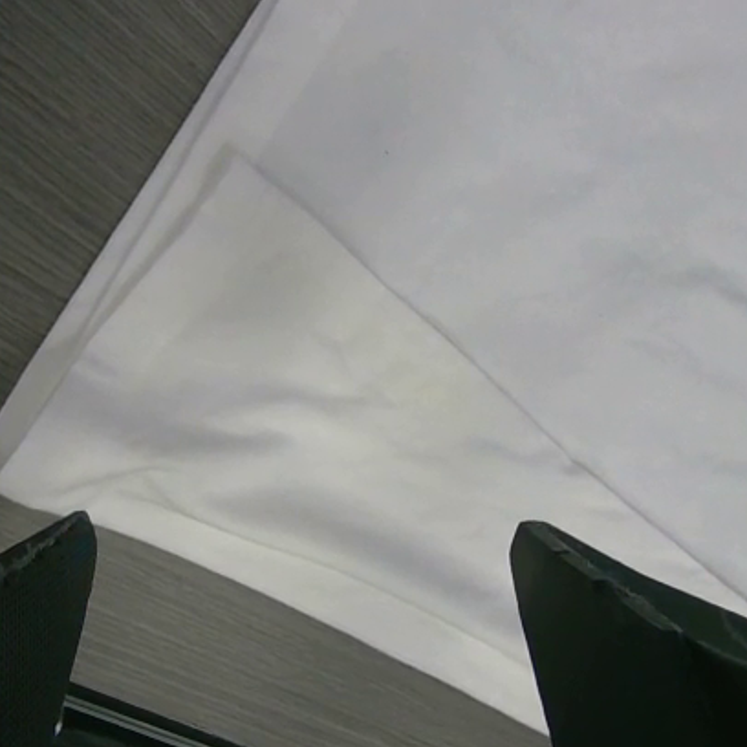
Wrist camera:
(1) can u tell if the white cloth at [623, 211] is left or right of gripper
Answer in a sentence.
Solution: For the white cloth at [623, 211], it's right.
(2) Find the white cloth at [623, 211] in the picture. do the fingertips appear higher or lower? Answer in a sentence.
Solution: The fingertips are lower in the picture.
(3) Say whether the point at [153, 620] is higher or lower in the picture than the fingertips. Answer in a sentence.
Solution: The point at [153, 620] is lower in the picture.
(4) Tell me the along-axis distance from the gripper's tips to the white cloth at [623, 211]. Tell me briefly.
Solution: Estimated 170 millimeters.
